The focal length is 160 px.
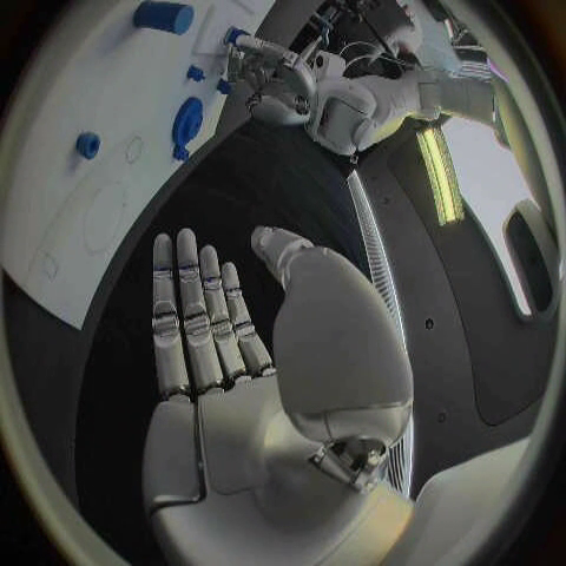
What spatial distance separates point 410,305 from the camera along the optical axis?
116.7cm

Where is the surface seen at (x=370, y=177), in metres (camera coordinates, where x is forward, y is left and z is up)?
(1.988, -1.409, 1.301)

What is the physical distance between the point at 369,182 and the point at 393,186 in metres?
0.49

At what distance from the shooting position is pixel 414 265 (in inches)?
47.70

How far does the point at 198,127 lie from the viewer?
0.18m

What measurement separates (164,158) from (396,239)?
6.429 feet

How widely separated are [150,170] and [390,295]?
5.767 feet

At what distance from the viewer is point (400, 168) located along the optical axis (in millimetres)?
1482

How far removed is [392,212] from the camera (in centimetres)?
155.9

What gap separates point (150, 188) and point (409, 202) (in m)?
2.13

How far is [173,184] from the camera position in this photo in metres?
0.27

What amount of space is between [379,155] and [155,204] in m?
2.85

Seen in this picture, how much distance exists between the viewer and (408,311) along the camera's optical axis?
1176 mm

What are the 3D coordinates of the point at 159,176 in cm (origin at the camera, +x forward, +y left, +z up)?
(18.4, 18.4, 13.3)

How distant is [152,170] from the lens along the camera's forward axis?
158 millimetres

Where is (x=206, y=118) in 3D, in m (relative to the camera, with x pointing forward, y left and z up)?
(0.228, 0.140, 0.259)

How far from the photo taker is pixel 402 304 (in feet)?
4.07
